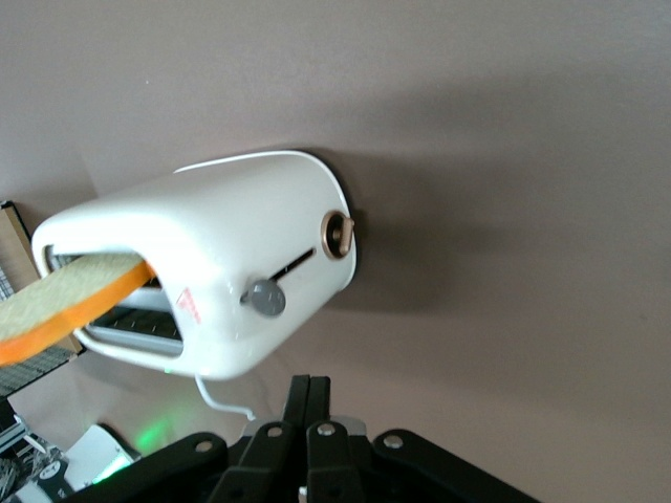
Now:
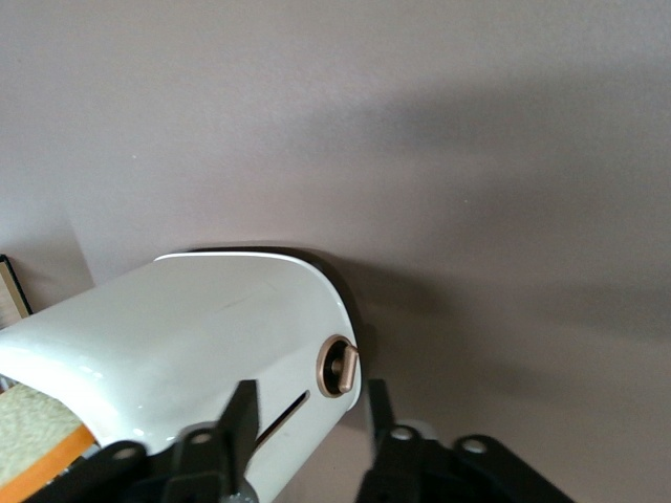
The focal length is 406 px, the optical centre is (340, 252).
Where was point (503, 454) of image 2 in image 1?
on the gripper
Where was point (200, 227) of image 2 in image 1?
[210, 142]
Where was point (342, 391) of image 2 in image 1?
[342, 253]
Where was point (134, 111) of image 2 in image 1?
[147, 37]
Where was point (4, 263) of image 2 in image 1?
[11, 208]
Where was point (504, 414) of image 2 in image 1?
[473, 270]
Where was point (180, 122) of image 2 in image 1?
[192, 43]
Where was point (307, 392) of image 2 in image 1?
[314, 249]
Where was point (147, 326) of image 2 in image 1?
[184, 189]
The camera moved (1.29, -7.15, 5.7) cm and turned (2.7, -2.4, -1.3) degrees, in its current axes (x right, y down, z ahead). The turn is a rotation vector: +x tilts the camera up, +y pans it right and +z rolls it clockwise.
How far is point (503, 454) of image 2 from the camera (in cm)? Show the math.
Match in image 1: it moves with the camera, so can't triangulate
Estimated depth ≈ 9.7 cm
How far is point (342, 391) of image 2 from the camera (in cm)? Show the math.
Match in image 1: (342, 253)
Lens distortion: small
Corrected for the turn = (342, 253) rotated by (-2.7, 2.4, 1.3) degrees = (359, 272)
Disparity in y = 272 - 391 = -119 px
Pixels from centre = 272 - 252 = 20 px
Depth = (focal length * move down - pixels from centre * move ahead) / disparity = (406 * (-7.15) - 20 * 5.7) / (-119) = (-2902.9 - 114) / (-119) = -3016.9 / (-119) = 25.4 cm
